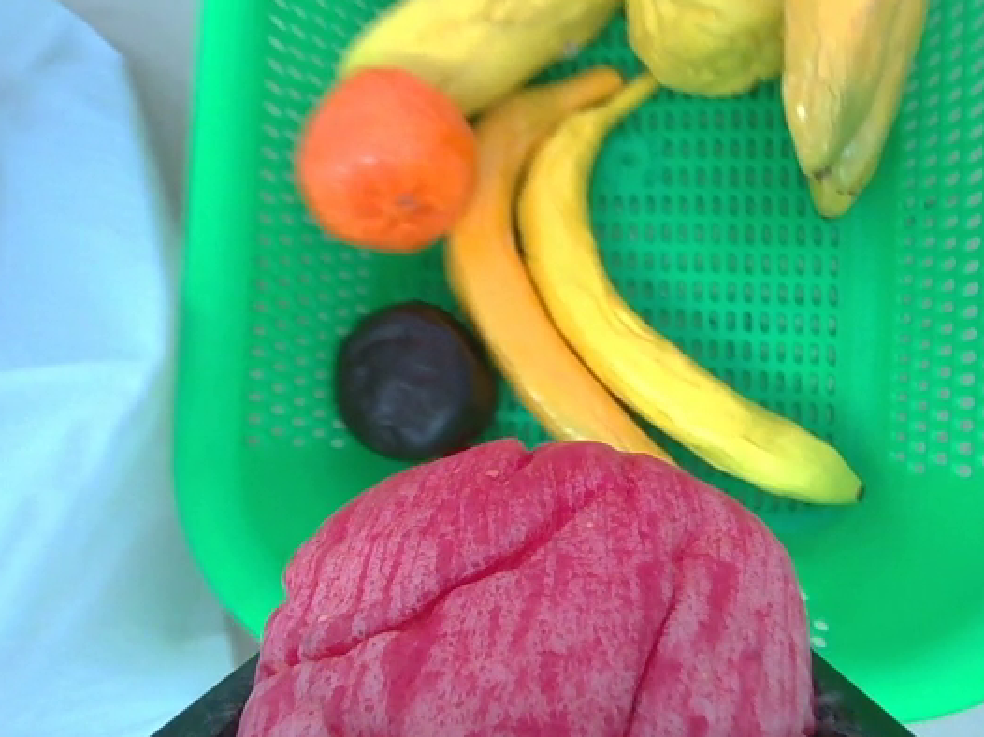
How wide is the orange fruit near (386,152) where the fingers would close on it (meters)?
about 0.058 metres

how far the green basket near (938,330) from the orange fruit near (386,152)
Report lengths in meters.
about 0.190 metres

